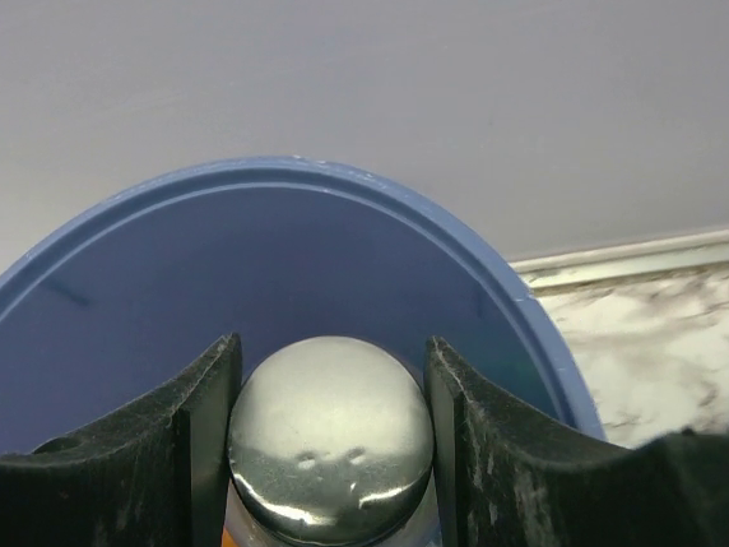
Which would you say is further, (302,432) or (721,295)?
(721,295)

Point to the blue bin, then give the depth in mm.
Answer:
[268,185], 203 mm

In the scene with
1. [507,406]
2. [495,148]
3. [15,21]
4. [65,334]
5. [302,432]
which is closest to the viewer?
[507,406]

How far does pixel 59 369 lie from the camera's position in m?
0.210

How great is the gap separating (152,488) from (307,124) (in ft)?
0.834

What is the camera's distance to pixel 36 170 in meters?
0.320

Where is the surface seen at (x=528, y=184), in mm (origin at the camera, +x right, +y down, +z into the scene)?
(117, -64, 358)

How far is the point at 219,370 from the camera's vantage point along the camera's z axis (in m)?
0.115

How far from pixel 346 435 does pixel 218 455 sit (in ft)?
0.094

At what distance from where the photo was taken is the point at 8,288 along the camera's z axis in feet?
0.644

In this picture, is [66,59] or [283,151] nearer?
[66,59]

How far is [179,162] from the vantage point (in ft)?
1.053

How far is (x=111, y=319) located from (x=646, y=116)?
0.317m

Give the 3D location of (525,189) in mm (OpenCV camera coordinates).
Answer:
(117, -61, 364)

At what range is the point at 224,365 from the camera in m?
0.119

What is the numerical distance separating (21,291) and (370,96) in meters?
0.196

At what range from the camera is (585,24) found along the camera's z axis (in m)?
0.246

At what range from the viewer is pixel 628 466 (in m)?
0.042
